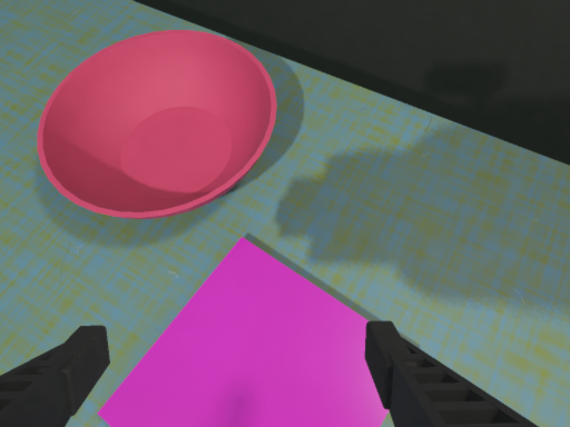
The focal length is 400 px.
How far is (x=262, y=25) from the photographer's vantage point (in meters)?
0.717

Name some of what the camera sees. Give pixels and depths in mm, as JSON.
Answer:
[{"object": "tile", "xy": [253, 357], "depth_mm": 194}, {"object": "bowl", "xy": [157, 125], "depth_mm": 267}]

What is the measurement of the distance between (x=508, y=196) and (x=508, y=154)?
3.1cm

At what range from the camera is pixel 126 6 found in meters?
0.332

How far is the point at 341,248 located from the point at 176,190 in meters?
0.105

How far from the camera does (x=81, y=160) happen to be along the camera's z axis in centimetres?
23.6

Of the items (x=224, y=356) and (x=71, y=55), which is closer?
(x=224, y=356)

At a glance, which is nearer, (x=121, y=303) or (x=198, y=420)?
(x=198, y=420)

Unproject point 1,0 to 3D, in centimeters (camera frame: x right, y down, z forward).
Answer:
(-24.5, -18.4, 34.3)

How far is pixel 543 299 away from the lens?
0.207m

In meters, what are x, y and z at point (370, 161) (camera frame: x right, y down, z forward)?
(0.054, -0.033, 0.251)

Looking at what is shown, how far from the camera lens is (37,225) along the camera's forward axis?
241 mm

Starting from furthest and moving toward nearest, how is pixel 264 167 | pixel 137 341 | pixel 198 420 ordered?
pixel 264 167 → pixel 137 341 → pixel 198 420

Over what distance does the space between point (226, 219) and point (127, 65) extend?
12.3 centimetres

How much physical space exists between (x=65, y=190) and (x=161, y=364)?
0.330 ft

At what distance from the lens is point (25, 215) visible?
9.64 inches

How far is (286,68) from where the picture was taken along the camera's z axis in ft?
0.954

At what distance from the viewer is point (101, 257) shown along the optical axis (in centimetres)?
23.0
